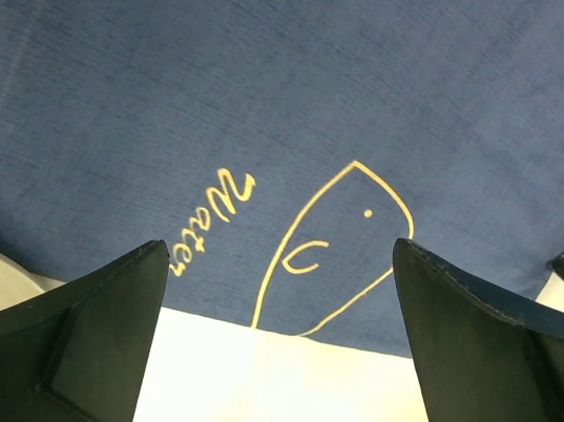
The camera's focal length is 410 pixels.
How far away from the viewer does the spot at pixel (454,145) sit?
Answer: 30.5 cm
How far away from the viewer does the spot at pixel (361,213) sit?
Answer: 30.8 cm
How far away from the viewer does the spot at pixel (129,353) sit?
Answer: 11.3 cm
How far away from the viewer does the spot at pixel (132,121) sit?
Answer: 22.2 cm
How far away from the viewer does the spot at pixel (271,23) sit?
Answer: 22.0 cm
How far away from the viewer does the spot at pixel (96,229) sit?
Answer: 24.5 cm
